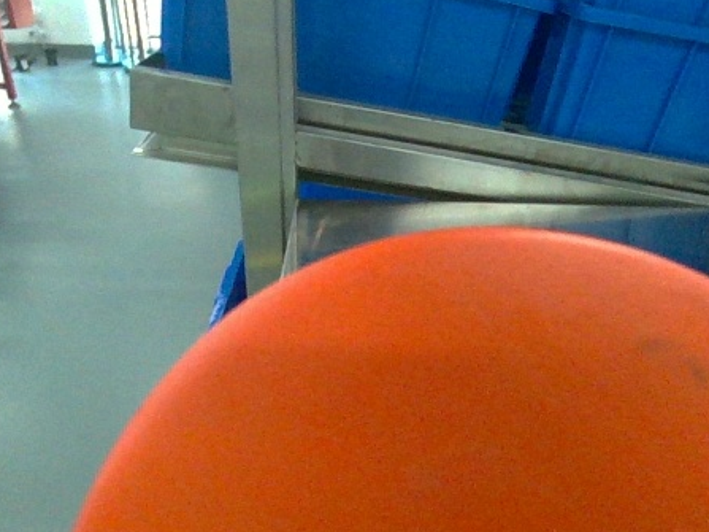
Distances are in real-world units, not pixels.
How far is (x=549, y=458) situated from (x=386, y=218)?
2.085 ft

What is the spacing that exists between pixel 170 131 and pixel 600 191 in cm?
50.7

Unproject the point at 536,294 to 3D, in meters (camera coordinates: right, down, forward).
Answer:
(0.023, 0.004, 0.080)

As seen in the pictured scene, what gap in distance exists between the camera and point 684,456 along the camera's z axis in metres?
0.07

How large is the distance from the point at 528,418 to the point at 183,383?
0.04 meters

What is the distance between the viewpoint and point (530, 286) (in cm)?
8.1

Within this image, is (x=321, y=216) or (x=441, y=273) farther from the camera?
(x=321, y=216)

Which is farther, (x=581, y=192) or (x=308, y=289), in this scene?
(x=581, y=192)

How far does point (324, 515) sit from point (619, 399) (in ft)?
0.11

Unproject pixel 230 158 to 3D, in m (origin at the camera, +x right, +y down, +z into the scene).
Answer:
(-0.146, -0.127, 0.760)

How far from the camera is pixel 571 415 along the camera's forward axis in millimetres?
69

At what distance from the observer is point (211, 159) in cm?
76.2

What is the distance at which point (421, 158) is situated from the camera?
0.74 metres

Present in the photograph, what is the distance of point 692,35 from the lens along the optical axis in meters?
0.73

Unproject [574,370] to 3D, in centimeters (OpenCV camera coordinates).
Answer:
(2.5, 1.2, 7.2)

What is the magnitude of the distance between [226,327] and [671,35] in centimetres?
80.2

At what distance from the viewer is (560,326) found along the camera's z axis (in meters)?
0.08

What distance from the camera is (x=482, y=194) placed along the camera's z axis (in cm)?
76.0

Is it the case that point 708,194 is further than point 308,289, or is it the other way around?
point 708,194

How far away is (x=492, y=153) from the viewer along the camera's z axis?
77.5cm

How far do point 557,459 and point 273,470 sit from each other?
30 mm
